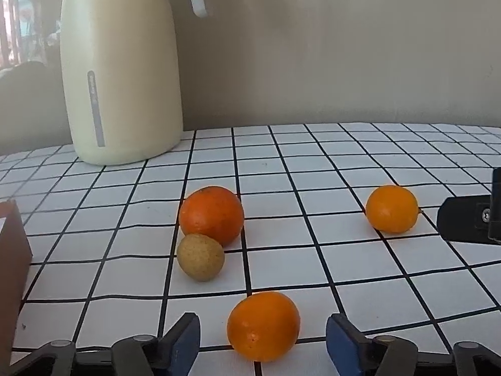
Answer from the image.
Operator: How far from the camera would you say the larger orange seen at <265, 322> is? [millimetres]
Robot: 154 mm
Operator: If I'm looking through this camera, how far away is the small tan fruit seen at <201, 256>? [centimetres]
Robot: 20.3 cm
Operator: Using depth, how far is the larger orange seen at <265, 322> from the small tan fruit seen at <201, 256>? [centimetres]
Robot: 6.5 cm
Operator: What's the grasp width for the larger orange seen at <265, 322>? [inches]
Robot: 1.2 in
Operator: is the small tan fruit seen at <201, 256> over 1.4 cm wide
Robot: Yes
